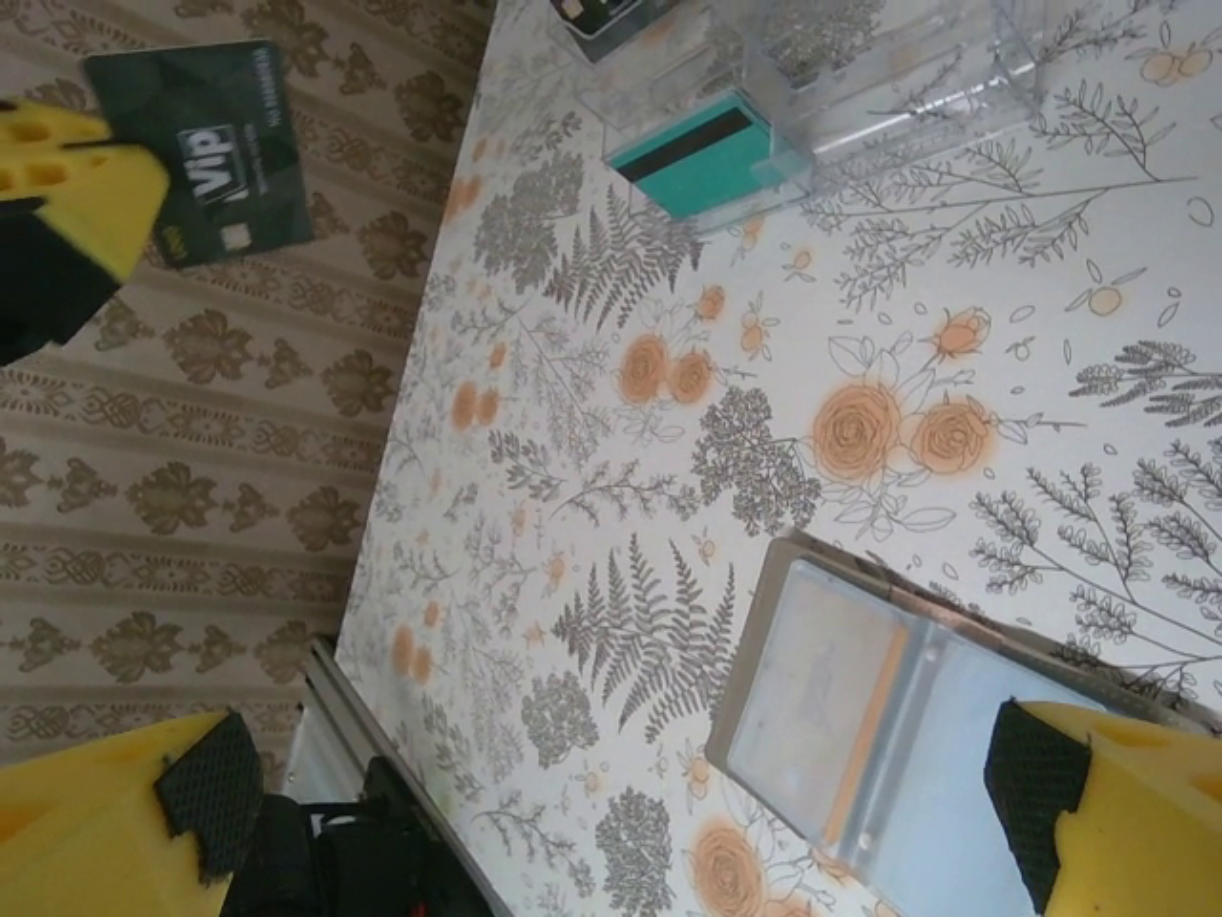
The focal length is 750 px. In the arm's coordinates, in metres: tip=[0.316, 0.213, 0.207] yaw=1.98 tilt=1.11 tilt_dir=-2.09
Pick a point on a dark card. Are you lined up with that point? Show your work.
Dark card: pixel (205, 106)
Spot straight below the gripper: (1153, 728)
Offset right in the image ≈ -0.149 m
Offset up in the image ≈ 0.195 m
Image right, in the arm's axes = (cos(yaw), sin(yaw)) = (cos(1.98), sin(1.98)) = (-0.398, 0.917)
Image up, in the arm's axes = (-sin(yaw), cos(yaw)) = (-0.917, -0.398)
Move = offset right × image right + offset up × image up = -0.149 × (-0.398, 0.917) + 0.195 × (-0.917, -0.398) = (-0.120, -0.214) m
Target = tip + move = (0.316, 0.213) + (-0.120, -0.214) = (0.196, -0.001) m
Length of the move = √((-0.120)² + (-0.214)²) = 0.245 m
Lined up (within 0.02 m)? 0.245 ≥ 0.02, so no
